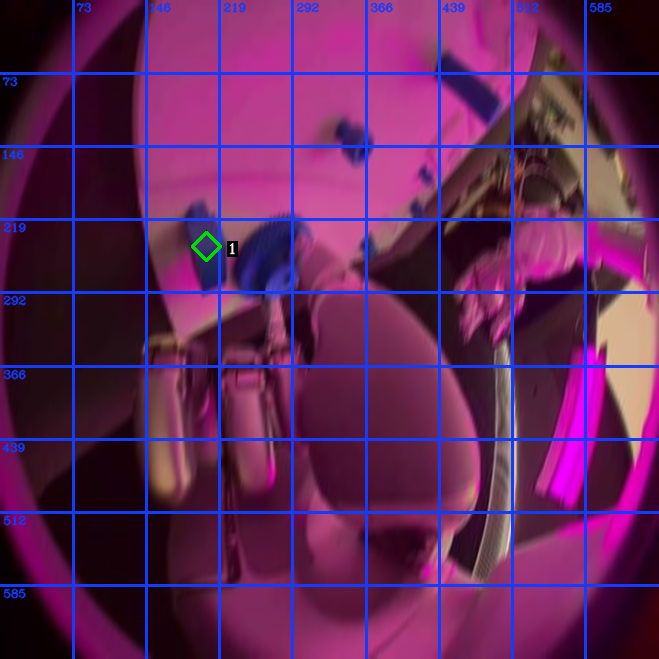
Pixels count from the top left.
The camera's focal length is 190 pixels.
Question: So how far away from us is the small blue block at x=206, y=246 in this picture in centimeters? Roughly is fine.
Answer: Relative to the camera, the small blue block at x=206, y=246 sits at a depth of 6cm.

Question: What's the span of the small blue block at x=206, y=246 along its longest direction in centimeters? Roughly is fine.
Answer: The longest side of the small blue block at x=206, y=246 is approximately 3cm.

